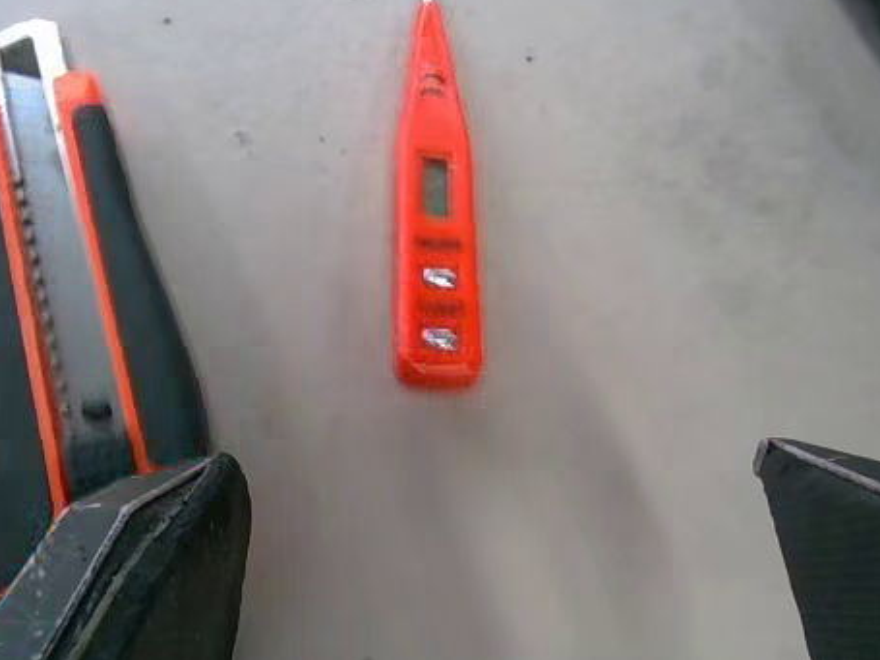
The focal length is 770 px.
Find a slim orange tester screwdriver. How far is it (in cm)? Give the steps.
Location: (436, 217)
Opposite edges: (397, 181), (472, 181)
Size in pixels = 472 - 397 = 75 px
True size ≈ 1.6 cm
Distance = focal length * true size / size in pixels = 770 * 1.6 / 75 = 16.4 cm
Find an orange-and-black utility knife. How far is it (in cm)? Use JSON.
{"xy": [88, 372], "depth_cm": 13.1}
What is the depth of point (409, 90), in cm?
16.9
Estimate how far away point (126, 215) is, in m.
0.145
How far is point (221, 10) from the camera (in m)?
0.173
